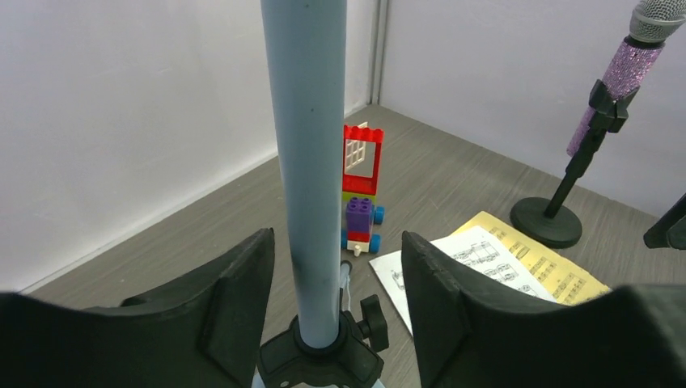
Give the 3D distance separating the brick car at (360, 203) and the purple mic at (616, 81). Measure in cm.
Roughly 36 cm.
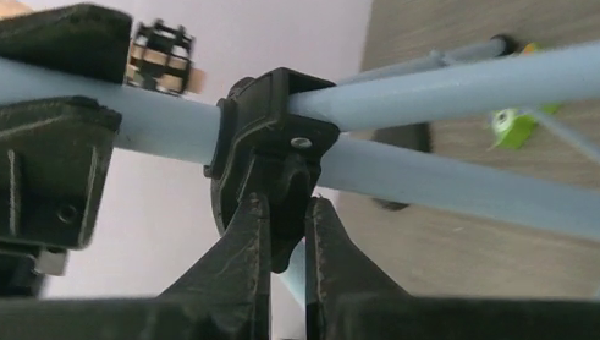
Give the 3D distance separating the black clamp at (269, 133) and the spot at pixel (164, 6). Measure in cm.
Roughly 61 cm.
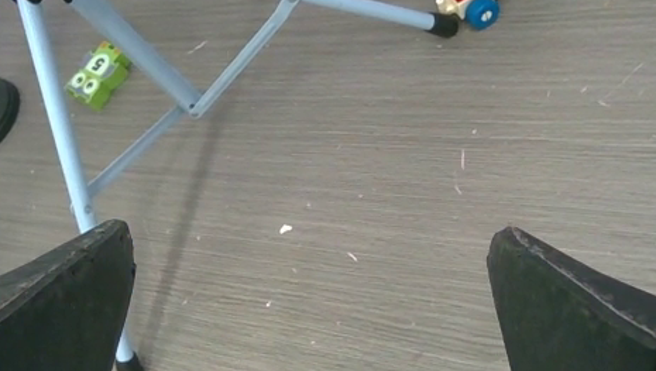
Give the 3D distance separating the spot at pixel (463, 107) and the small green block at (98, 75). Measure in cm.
Roughly 39 cm.
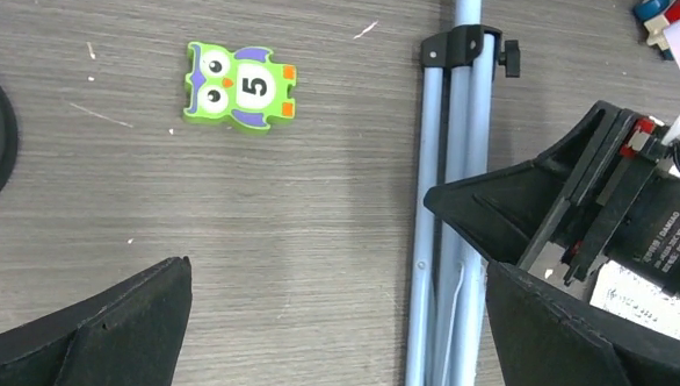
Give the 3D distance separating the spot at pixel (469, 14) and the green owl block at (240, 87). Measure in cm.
Roughly 18 cm.
